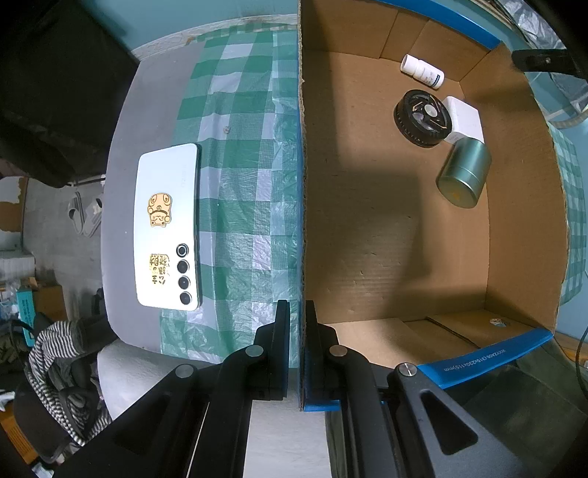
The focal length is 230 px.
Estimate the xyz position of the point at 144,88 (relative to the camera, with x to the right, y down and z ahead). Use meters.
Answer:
(-0.194, -0.199, 0.196)

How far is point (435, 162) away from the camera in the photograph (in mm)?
190

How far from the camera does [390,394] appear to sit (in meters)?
0.061

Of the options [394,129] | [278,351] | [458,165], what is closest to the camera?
[278,351]

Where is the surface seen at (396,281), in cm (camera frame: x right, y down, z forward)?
(9.3, 3.8, 18.9)

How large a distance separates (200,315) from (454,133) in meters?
0.307

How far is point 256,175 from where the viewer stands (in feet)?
0.629

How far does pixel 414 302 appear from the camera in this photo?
0.188 m

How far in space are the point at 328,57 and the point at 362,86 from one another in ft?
0.180

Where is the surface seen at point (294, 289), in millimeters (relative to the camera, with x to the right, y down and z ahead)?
(0, 43, 189)

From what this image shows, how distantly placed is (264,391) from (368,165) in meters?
0.190

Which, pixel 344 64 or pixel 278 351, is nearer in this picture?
pixel 278 351

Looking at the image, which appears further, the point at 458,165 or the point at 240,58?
the point at 240,58

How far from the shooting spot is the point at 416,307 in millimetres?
188

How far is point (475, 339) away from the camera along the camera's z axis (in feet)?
0.399

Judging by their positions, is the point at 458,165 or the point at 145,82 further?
the point at 145,82

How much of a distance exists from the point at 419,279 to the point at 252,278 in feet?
0.508

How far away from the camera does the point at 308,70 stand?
192 mm

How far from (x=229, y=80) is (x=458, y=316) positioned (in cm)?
34.5

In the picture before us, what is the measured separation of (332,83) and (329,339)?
23.0 centimetres

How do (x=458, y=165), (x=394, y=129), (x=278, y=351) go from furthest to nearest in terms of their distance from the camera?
(x=394, y=129) → (x=458, y=165) → (x=278, y=351)

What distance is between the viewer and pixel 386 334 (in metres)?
0.159
